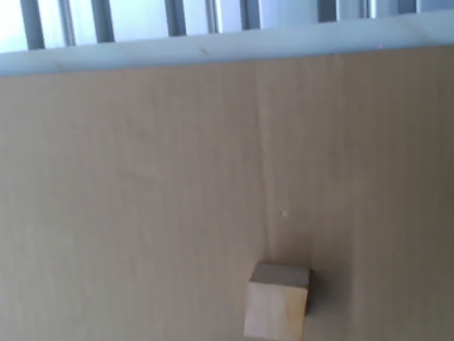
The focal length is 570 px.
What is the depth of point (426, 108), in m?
0.28
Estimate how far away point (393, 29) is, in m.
0.28
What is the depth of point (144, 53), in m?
0.30
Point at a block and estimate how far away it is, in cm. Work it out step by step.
Location: (280, 282)
Edges: (271, 339), (281, 265)
Apparent size = sqrt((281 - 271)^2 + (339 - 265)^2) = 75 px
Actual size ≈ 3.9 cm
Distance = focal length * actual size / apparent size = 570 * 3.9 / 75 = 29.6 cm
